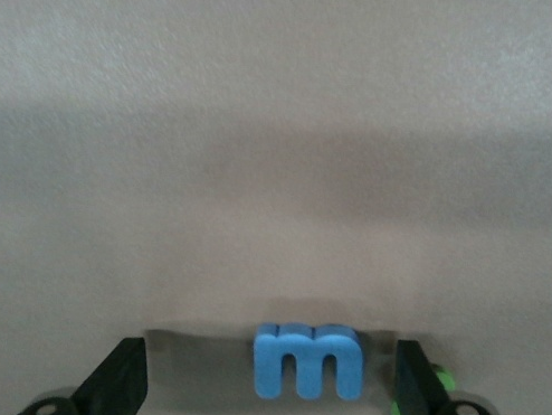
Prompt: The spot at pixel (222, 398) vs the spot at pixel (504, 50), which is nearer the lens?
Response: the spot at pixel (504, 50)

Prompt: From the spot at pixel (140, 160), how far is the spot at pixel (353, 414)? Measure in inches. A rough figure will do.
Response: 5 inches

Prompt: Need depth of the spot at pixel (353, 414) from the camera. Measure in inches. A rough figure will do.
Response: 6 inches

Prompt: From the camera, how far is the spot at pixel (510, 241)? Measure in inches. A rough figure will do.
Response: 5 inches

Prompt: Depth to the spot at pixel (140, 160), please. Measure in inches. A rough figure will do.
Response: 6 inches

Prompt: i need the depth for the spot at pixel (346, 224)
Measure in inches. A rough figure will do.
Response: 6 inches

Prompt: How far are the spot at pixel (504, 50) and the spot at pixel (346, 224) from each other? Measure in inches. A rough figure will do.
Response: 3 inches

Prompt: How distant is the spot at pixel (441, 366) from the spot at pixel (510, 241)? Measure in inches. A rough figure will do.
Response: 2 inches

